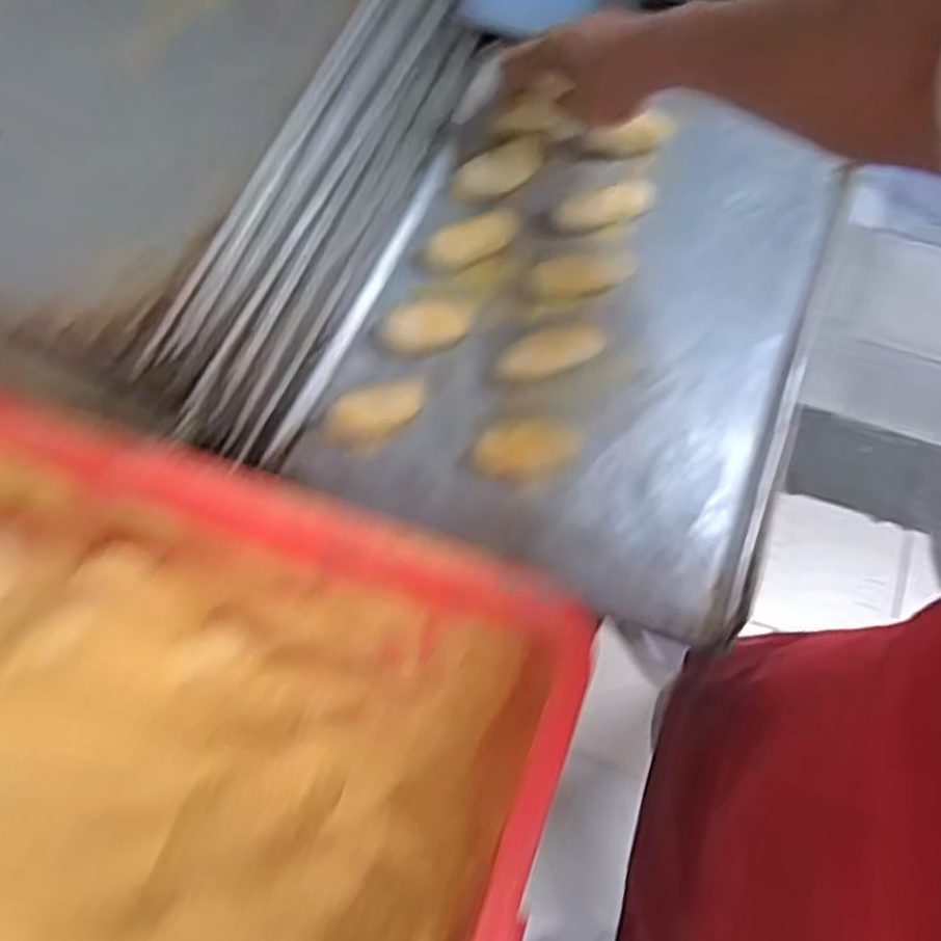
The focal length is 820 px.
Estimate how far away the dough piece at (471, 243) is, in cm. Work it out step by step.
Edges: (423, 258), (519, 224)
Actual size ≈ 7.8 cm
Apparent size = √((519 - 423)² + (258 - 224)²) = 102 px
Distance from the camera = focal length · actual size / apparent size = 820 · 7.8 / 102 = 62.7 cm
